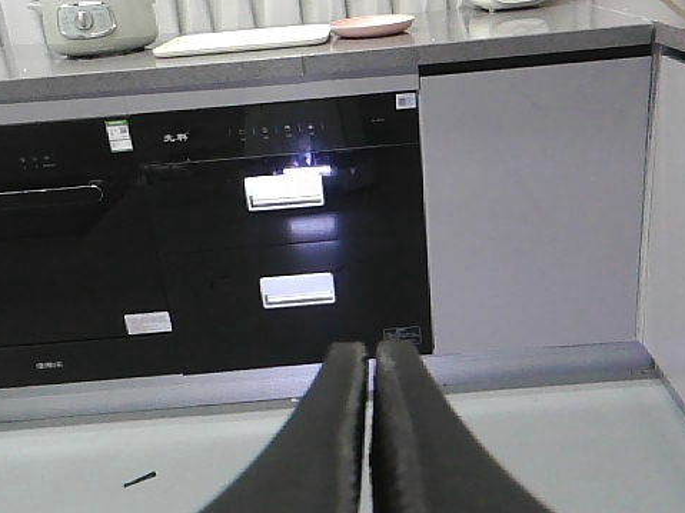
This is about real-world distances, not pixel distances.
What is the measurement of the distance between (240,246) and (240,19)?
0.750m

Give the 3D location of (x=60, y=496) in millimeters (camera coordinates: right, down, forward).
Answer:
(-581, 496, 1539)

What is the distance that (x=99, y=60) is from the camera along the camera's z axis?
1540mm

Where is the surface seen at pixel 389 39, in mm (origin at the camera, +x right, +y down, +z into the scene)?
(98, -455, 1464)

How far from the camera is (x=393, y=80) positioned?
4.588ft

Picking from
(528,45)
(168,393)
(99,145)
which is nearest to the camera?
(528,45)

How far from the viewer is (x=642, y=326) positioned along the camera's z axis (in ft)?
5.250

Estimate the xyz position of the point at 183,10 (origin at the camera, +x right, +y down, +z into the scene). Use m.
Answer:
(-0.441, -0.685, 1.972)

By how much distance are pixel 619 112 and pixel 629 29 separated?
0.541 feet

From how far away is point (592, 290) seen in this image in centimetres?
158.7

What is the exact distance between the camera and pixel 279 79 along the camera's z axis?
1401mm

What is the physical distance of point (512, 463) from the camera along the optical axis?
4.799ft

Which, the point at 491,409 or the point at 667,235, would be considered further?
the point at 491,409

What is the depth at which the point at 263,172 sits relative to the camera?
4.893 feet

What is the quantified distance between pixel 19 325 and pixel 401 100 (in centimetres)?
99.4

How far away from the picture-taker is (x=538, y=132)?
1428 millimetres

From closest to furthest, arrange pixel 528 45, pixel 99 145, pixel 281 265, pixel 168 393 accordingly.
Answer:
pixel 528 45 < pixel 99 145 < pixel 281 265 < pixel 168 393

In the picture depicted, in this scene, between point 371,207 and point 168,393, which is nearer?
point 371,207

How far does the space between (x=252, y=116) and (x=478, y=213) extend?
0.517 meters

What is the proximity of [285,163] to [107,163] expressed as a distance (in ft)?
1.198

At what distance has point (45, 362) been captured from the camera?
170.2 centimetres

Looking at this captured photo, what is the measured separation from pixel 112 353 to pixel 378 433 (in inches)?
66.42
